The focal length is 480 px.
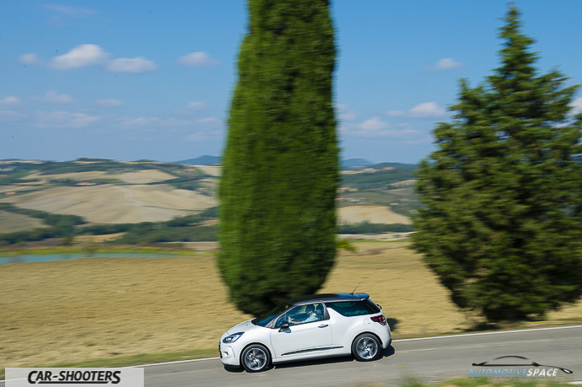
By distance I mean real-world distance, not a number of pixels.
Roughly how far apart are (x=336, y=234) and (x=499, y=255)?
4.15 metres

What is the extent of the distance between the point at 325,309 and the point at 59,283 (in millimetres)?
21481

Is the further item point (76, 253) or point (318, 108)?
point (76, 253)

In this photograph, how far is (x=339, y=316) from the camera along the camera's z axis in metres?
10.6

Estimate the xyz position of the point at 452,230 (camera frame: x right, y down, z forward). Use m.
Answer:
(4.18, 0.96, 12.34)

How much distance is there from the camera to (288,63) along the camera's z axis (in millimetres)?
12328

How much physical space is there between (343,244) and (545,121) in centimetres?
2544

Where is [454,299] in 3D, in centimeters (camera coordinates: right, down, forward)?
(449, 293, 1315)

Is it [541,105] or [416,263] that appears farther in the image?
[416,263]

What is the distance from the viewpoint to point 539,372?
891cm

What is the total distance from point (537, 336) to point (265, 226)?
724cm

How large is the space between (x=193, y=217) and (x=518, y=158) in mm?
58907

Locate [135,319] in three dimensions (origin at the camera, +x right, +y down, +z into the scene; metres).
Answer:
(-6.17, 5.01, 18.92)

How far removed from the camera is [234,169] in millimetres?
12414

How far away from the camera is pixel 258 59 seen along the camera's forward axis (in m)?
12.4

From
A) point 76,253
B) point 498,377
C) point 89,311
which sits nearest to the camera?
point 498,377

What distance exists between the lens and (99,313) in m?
20.3

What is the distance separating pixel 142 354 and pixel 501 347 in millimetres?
9501

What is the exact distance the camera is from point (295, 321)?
10625 millimetres

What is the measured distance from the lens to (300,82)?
12414mm

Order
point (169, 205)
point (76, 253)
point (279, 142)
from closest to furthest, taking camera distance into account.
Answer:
point (279, 142) < point (76, 253) < point (169, 205)

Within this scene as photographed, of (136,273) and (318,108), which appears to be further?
(136,273)

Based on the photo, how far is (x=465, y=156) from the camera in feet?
41.5
